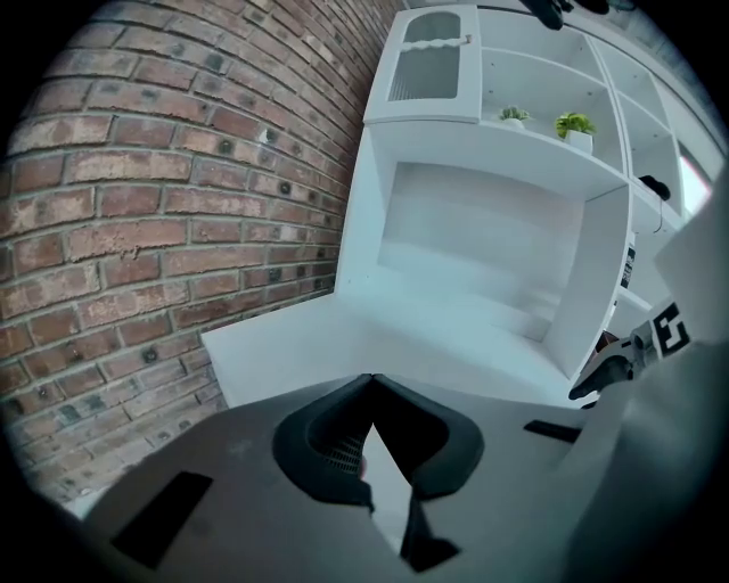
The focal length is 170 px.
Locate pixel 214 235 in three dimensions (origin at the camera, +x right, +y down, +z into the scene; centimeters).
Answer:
(-31.0, -11.3, 27.2)

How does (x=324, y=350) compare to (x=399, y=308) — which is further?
(x=399, y=308)

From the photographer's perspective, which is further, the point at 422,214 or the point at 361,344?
the point at 422,214

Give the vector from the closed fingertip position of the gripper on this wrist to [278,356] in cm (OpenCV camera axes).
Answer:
(-13.5, 4.1, 11.1)

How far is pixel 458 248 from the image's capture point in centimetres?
60.0

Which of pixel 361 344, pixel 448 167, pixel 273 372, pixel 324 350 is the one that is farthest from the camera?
pixel 448 167

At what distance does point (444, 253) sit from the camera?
2.055 ft

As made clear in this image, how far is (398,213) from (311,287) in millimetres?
458

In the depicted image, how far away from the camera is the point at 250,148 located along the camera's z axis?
0.26 metres

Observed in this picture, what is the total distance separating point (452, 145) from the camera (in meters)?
0.36

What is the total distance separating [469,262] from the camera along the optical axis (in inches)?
23.22

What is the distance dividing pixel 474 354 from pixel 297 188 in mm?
597

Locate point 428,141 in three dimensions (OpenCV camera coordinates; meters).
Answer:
(0.171, -0.420, 0.379)

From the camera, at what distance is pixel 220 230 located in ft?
0.92

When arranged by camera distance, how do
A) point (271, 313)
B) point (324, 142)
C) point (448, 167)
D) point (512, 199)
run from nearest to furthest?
point (271, 313), point (324, 142), point (512, 199), point (448, 167)

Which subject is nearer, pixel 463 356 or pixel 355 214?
pixel 463 356

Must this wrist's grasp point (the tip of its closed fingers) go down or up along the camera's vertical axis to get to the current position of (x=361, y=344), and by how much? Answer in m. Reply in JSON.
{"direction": "down", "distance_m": 0.041}

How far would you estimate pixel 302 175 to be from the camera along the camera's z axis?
0.41 metres

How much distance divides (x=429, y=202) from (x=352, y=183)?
352 mm

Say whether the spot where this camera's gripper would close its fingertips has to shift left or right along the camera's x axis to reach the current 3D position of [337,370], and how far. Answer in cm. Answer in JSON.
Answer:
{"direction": "left", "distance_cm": 5.0}

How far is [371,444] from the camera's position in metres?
0.14

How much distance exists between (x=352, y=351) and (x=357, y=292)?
296 mm

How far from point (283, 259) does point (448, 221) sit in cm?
59.0

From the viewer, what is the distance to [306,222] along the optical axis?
0.48 meters

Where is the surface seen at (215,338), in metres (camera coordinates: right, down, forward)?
(-0.235, 0.074, 0.211)

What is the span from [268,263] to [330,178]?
0.34m

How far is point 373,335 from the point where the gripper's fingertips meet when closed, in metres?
0.23
